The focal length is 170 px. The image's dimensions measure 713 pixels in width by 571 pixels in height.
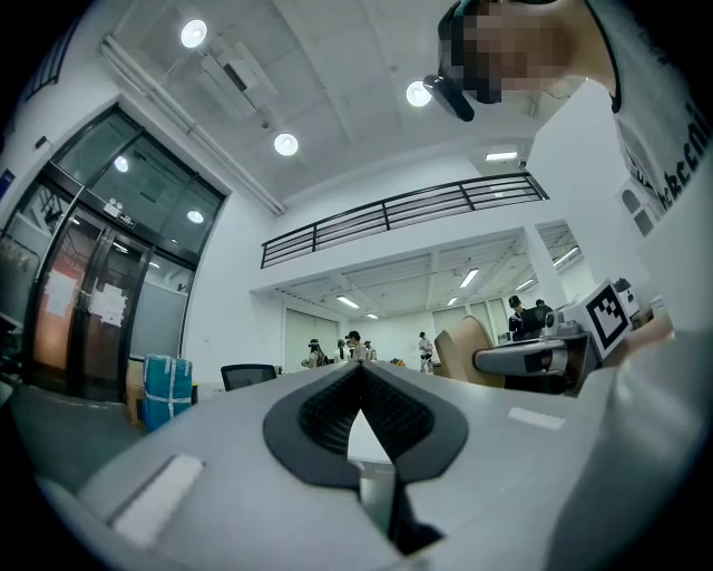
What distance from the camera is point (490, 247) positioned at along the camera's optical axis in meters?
2.839

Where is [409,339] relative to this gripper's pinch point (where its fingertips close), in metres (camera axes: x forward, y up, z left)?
(5.713, -2.051, -1.802)

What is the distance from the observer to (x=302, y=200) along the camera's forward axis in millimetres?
4006

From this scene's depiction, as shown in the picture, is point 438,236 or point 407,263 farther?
point 407,263

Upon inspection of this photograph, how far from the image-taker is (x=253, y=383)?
3.339 feet

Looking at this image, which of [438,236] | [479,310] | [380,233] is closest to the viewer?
[438,236]

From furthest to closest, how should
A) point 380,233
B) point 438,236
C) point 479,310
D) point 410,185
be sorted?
point 479,310
point 410,185
point 380,233
point 438,236

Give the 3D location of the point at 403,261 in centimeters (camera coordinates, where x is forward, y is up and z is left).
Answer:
(314.3, 38.6, -84.3)

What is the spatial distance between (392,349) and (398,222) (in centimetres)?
473.4

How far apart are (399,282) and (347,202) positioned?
86.61 inches

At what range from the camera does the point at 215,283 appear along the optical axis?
8.347ft

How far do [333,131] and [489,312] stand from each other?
7.511 metres

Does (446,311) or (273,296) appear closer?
(273,296)

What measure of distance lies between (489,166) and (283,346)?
7.221 meters

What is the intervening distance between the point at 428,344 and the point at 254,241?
19.317 ft

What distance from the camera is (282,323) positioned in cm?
391.2

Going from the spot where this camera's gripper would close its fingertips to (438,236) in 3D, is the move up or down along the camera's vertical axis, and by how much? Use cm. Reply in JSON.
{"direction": "up", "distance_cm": 71.1}

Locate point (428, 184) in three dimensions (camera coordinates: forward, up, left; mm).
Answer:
(2897, 1897, -1340)

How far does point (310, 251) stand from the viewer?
324.1 centimetres

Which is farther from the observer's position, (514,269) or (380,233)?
(514,269)

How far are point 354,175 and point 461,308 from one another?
564.8 cm

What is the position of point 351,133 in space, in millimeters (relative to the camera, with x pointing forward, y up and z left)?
(3048, 3316, 181)

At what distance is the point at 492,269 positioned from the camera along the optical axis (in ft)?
12.344

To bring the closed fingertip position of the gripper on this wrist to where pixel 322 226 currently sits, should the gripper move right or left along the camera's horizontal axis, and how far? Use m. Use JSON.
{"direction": "left", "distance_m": 0.763}

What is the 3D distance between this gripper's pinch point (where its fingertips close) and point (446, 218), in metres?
2.770

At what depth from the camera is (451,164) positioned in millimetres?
2901

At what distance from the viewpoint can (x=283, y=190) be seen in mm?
4050
